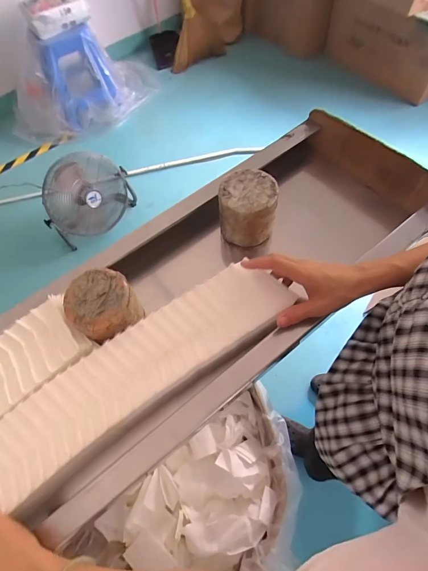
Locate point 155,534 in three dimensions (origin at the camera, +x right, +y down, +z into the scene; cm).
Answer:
(-13.9, 58.8, 80.8)

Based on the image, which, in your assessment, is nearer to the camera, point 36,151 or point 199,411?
point 199,411

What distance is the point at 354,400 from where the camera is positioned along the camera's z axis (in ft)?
1.536

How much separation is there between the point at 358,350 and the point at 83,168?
1568 mm

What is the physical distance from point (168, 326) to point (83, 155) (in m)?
1.432

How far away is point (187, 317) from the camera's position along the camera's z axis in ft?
1.550

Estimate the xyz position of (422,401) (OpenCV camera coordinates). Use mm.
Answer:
(161, 90, 264)

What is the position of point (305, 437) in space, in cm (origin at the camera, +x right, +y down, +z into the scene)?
(33.4, 55.3, 124.0)

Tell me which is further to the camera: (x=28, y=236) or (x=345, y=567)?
(x=28, y=236)

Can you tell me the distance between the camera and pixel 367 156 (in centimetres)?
63.1

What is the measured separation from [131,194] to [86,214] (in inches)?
11.57

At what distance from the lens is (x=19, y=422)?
0.418m

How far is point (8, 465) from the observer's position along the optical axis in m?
0.397

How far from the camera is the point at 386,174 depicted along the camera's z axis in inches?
24.27

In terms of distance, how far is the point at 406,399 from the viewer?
0.293 metres

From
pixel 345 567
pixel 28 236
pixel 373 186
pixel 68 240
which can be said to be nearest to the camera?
pixel 345 567

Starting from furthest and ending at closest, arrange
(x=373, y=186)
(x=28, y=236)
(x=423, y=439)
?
(x=28, y=236) → (x=373, y=186) → (x=423, y=439)

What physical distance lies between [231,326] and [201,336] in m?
0.045

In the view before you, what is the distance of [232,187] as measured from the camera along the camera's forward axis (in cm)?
54.4

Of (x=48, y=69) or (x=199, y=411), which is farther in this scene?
(x=48, y=69)

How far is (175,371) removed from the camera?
0.436 metres

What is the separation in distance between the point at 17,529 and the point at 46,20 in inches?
102.58

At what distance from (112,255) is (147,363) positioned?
19.8 cm
